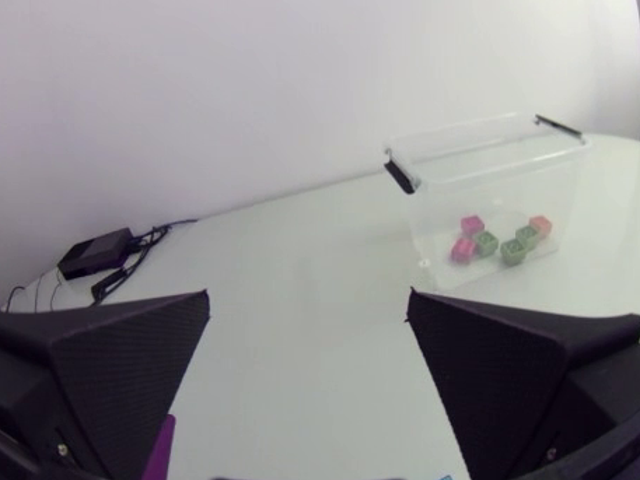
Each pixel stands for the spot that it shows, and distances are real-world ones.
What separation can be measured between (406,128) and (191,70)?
1.744ft

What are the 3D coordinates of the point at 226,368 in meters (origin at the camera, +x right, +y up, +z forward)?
(-0.124, -0.176, 0.391)

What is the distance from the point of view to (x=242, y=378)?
373mm

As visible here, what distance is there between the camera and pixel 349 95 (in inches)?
26.49

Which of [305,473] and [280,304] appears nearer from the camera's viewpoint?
[305,473]

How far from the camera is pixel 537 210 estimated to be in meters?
0.350

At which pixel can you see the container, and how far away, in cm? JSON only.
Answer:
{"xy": [489, 172], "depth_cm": 29.7}

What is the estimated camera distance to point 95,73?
54.4cm

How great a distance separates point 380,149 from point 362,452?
0.665m

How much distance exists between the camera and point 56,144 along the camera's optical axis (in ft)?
2.017

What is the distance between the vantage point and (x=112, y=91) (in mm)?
580

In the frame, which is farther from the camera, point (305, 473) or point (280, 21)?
point (280, 21)

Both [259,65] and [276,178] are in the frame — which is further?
[276,178]

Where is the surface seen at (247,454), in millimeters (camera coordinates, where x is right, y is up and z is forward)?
(-75, -234, 281)

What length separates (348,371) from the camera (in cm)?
35.3

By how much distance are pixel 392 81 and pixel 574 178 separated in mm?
479

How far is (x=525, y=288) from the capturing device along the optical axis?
37.3 cm

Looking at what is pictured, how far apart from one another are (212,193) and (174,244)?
0.525 ft
